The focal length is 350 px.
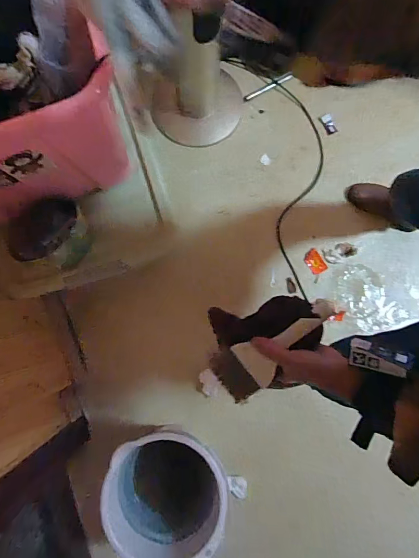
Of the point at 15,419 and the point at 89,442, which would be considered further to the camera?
the point at 89,442

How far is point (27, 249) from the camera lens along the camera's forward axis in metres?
0.653

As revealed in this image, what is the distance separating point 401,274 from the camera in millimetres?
1151

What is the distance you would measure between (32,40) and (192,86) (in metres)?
0.731

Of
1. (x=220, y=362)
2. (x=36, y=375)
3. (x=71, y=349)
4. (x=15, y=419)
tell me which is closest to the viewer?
(x=220, y=362)

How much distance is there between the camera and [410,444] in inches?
16.19

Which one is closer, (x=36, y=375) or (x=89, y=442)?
(x=36, y=375)

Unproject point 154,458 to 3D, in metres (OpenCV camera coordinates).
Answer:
(-0.163, 0.528, 1.108)

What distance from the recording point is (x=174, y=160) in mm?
1169

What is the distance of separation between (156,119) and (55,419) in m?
0.933

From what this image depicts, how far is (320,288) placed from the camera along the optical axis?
44.90 inches

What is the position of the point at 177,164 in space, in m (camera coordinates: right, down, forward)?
(-0.107, -0.396, 1.174)

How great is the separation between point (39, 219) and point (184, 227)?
0.548m

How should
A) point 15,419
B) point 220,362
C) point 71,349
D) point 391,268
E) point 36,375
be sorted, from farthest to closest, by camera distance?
point 391,268
point 71,349
point 36,375
point 15,419
point 220,362

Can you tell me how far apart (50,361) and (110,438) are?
14.44 inches

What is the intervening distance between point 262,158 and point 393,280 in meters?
0.585

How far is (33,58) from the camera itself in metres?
0.499

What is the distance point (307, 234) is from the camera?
117.1 cm

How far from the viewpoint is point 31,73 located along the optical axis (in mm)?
532

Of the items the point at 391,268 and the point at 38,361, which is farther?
the point at 391,268

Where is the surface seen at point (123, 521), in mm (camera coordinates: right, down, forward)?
(-205, 572, 900)

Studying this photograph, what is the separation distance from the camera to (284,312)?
0.521 meters

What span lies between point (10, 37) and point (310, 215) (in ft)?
3.106
